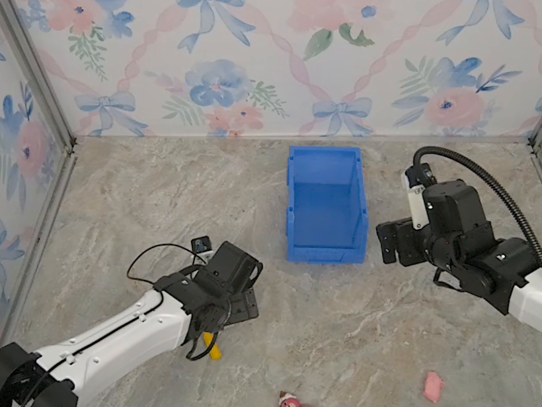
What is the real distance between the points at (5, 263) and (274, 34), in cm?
72.3
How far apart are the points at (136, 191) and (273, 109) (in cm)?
37.8
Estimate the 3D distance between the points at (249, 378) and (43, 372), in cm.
47.5
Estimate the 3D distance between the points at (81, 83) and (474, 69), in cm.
89.3
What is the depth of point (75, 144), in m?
1.250
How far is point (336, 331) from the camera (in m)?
0.920
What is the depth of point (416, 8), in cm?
99.3
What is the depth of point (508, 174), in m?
1.164
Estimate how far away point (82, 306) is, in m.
0.952
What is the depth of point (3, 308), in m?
0.988
